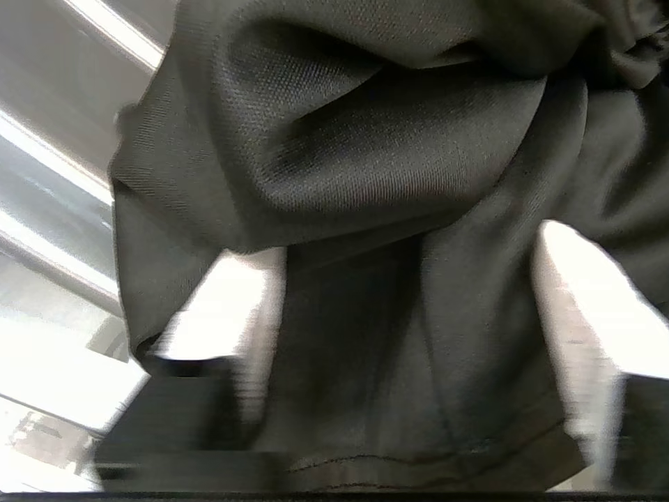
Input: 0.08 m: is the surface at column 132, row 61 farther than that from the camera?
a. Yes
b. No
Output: a
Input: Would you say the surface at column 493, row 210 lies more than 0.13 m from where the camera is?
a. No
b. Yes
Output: a
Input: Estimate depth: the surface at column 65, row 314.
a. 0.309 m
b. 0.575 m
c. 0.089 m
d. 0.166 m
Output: d
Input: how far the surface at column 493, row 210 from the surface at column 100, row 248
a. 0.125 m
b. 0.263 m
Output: a
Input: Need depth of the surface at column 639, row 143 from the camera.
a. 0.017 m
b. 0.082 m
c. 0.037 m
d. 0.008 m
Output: b
